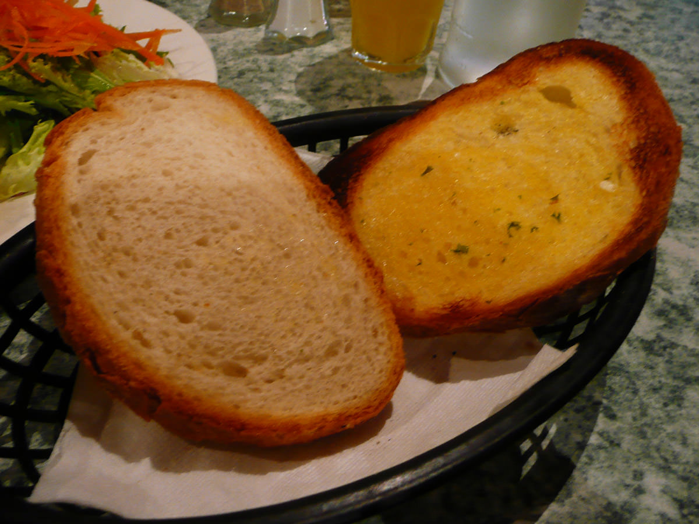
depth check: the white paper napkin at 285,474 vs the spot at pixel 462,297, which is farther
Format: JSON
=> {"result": "spot at pixel 462,297"}
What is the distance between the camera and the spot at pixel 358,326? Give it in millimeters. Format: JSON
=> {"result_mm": 257}
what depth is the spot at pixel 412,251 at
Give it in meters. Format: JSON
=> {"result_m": 0.279}
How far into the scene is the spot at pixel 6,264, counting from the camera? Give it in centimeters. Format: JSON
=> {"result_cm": 24.8}
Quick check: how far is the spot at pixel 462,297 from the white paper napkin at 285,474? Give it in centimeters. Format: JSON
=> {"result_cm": 9.2}
